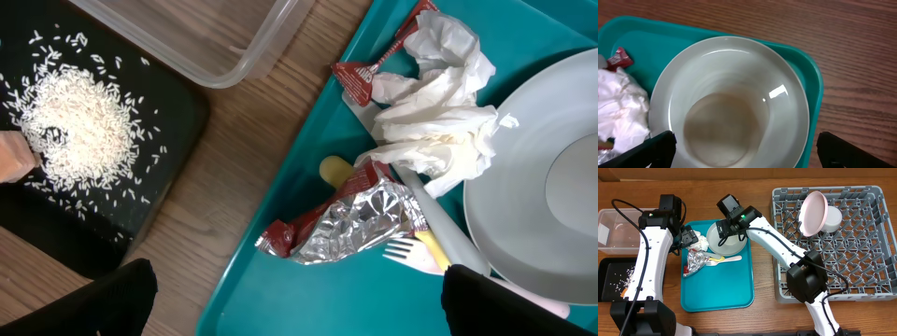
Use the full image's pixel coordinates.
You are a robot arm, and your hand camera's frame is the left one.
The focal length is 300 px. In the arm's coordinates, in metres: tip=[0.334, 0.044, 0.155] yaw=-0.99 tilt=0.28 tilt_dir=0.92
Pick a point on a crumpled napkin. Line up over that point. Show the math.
Crumpled napkin: pixel (439, 122)
Spot straight below the gripper: (317, 175)
Error right in the picture ≈ 0.074 m
Error up in the picture ≈ 0.045 m
Picture right, in the arm's axes = (cos(yaw), sin(yaw)) = (cos(-0.99), sin(-0.99)) = (0.549, -0.836)
Picture up, in the arm's axes = (-sin(yaw), cos(yaw)) = (0.836, 0.549)
Move = error right · picture right + error up · picture up = 0.074 · (0.549, -0.836) + 0.045 · (0.836, 0.549) = (0.078, -0.037) m
New position = tip + move = (0.334, 0.044) + (0.078, -0.037) = (0.412, 0.007) m
Length of the move = √(0.078² + (-0.037)²) = 0.086 m
Lined up already (within 0.02 m)? 0.086 ≥ 0.02, so no
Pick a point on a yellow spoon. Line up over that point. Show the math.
Yellow spoon: pixel (333, 170)
Spot straight below the gripper: (317, 175)
Error right in the picture ≈ 0.012 m
Error up in the picture ≈ 0.004 m
Picture right, in the arm's axes = (cos(yaw), sin(yaw)) = (cos(-0.99), sin(-0.99)) = (0.549, -0.836)
Picture up, in the arm's axes = (-sin(yaw), cos(yaw)) = (0.836, 0.549)
Move = error right · picture right + error up · picture up = 0.012 · (0.549, -0.836) + 0.004 · (0.836, 0.549) = (0.010, -0.008) m
New position = tip + move = (0.334, 0.044) + (0.010, -0.008) = (0.344, 0.036) m
Length of the move = √(0.010² + (-0.008)²) = 0.013 m
Lined up already (within 0.02 m)? 0.013 < 0.02, so yes
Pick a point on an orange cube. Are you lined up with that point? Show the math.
Orange cube: pixel (14, 153)
Spot straight below the gripper: (317, 175)
Error right in the picture ≈ -0.257 m
Error up in the picture ≈ 0.015 m
Picture right, in the arm's axes = (cos(yaw), sin(yaw)) = (cos(-0.99), sin(-0.99)) = (0.549, -0.836)
Picture up, in the arm's axes = (-sin(yaw), cos(yaw)) = (0.836, 0.549)
Move = error right · picture right + error up · picture up = -0.257 · (0.549, -0.836) + 0.015 · (0.836, 0.549) = (-0.129, 0.223) m
New position = tip + move = (0.334, 0.044) + (-0.129, 0.223) = (0.205, 0.267) m
Length of the move = √((-0.129)² + 0.223²) = 0.258 m
Lined up (within 0.02 m)? 0.258 ≥ 0.02, so no
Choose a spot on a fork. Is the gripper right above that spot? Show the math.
Fork: pixel (405, 252)
Spot straight below the gripper: (317, 175)
Error right in the picture ≈ 0.074 m
Error up in the picture ≈ -0.063 m
Picture right, in the arm's axes = (cos(yaw), sin(yaw)) = (cos(-0.99), sin(-0.99)) = (0.549, -0.836)
Picture up, in the arm's axes = (-sin(yaw), cos(yaw)) = (0.836, 0.549)
Move = error right · picture right + error up · picture up = 0.074 · (0.549, -0.836) + (-0.063) · (0.836, 0.549) = (-0.012, -0.096) m
New position = tip + move = (0.334, 0.044) + (-0.012, -0.096) = (0.322, -0.052) m
Length of the move = √((-0.012)² + (-0.096)²) = 0.097 m
Lined up (within 0.02 m)? 0.097 ≥ 0.02, so no
